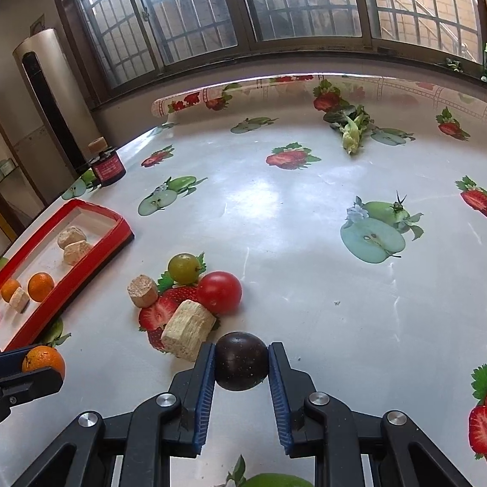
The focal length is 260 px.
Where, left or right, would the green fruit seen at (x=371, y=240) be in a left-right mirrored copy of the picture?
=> Left
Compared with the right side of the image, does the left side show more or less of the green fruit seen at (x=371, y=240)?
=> Less
